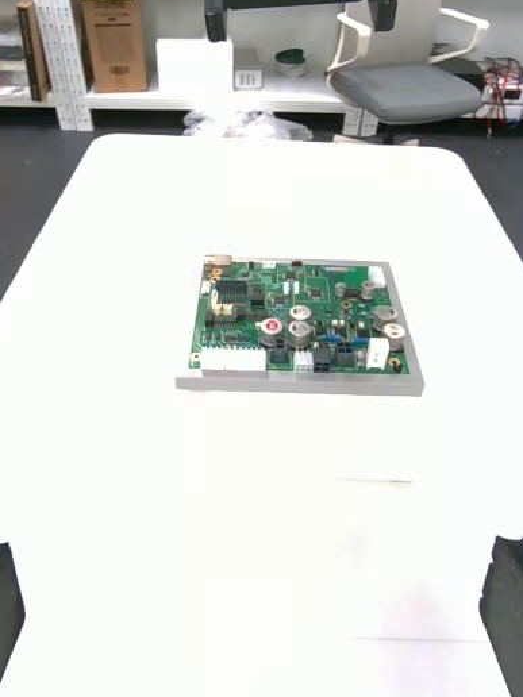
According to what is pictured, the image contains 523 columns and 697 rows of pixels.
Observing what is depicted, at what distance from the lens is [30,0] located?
2.17 metres

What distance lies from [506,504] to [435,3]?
224.6 centimetres

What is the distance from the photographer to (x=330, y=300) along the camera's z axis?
488mm

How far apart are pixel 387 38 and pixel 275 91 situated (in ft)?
2.32

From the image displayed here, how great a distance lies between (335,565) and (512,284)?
0.50 m

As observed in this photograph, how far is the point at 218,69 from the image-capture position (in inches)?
95.47

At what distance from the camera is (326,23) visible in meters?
2.71

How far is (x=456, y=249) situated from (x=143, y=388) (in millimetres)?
522

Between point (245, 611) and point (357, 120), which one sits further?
point (357, 120)

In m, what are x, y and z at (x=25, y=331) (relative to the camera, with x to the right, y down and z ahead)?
(-0.286, -0.021, 0.641)

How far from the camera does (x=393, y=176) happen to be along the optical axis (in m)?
0.97

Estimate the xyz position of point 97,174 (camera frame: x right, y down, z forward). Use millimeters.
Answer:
(-290, -309, 923)

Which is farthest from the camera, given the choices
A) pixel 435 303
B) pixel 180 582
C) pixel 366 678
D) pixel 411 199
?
pixel 411 199

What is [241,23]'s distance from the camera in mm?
2689

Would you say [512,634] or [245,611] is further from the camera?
[245,611]

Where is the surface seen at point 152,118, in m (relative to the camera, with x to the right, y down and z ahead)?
(-0.569, -1.200, 2.685)

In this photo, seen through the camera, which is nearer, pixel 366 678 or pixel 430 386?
pixel 366 678

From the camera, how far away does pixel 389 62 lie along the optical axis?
213.3 cm

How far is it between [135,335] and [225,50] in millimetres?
2191

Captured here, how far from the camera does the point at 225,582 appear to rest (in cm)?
44.6

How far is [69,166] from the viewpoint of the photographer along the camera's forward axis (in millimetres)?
2354

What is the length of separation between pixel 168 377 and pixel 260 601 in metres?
0.26

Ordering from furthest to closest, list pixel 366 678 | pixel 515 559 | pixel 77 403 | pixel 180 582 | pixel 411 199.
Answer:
pixel 411 199
pixel 77 403
pixel 180 582
pixel 366 678
pixel 515 559
